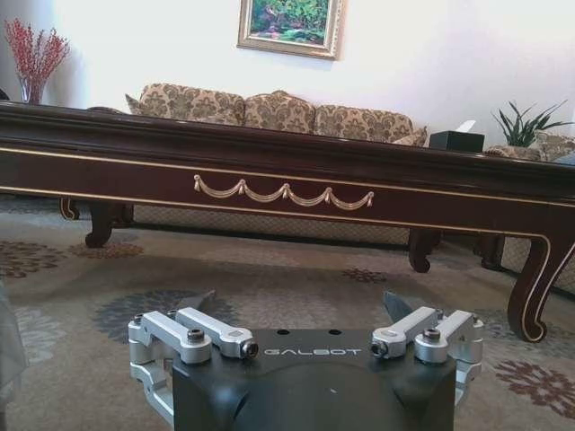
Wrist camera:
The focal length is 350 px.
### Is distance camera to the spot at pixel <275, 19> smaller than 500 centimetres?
yes

